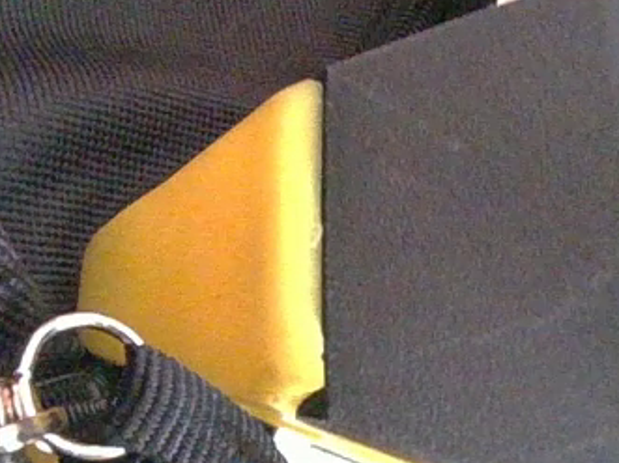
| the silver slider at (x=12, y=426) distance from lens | 6.1 cm |
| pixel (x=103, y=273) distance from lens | 9.3 cm |
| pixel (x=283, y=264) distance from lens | 6.9 cm |
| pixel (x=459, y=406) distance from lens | 6.3 cm |
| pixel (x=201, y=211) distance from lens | 8.1 cm |
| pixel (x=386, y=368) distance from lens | 6.5 cm |
